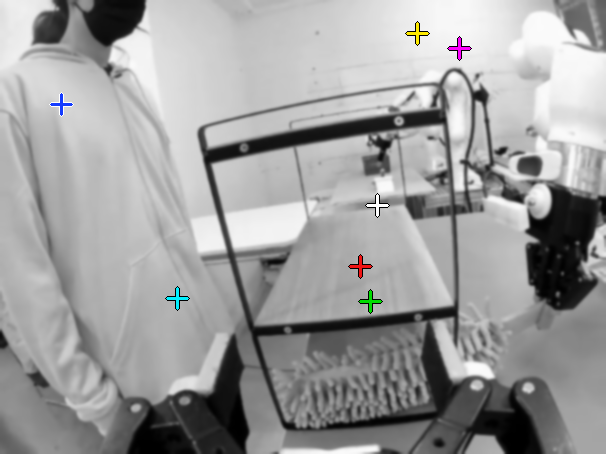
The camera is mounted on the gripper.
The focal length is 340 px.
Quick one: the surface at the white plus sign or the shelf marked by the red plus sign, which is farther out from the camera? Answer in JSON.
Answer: {"estimate": "surface at the white plus sign"}
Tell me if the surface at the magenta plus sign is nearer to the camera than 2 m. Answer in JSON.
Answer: {"estimate": false}
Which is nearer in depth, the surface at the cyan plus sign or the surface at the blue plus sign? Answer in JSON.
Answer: {"estimate": "surface at the blue plus sign"}
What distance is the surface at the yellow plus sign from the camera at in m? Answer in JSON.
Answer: {"estimate_m": 2.9}
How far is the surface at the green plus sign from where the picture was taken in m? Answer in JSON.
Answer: {"estimate_m": 0.3}
